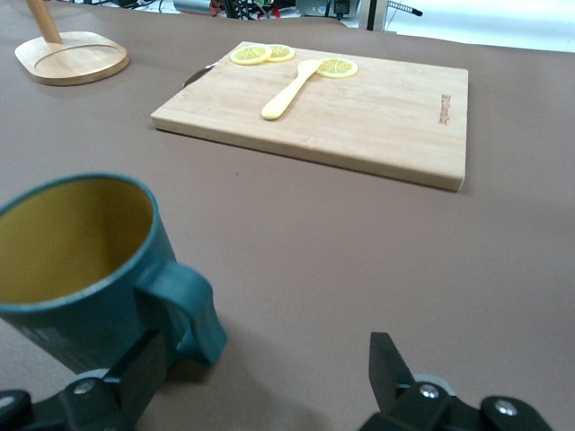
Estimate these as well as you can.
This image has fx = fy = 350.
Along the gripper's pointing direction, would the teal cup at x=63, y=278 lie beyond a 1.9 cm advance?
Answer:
Yes.
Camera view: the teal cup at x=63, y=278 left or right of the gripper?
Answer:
Left, that's it.
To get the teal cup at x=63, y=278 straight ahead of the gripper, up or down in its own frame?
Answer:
It's up.
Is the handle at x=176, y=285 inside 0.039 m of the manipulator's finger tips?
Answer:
No.
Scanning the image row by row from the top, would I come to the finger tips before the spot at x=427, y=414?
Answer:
Yes.
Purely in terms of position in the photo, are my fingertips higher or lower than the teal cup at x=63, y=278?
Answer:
In the photo, the fingertips appear lower than the teal cup at x=63, y=278.
